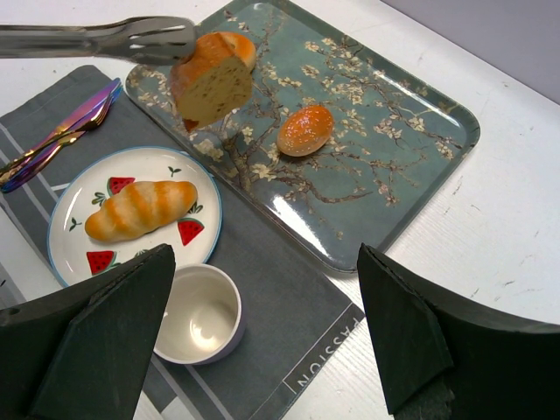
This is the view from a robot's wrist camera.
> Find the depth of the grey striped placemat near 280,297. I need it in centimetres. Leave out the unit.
38.1
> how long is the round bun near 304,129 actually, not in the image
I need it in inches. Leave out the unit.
3.2
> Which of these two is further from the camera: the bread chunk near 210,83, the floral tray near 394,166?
floral tray
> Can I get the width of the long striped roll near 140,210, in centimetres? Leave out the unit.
6.2
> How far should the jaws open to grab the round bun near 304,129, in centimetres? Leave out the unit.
5.5
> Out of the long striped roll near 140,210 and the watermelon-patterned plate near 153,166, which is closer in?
long striped roll
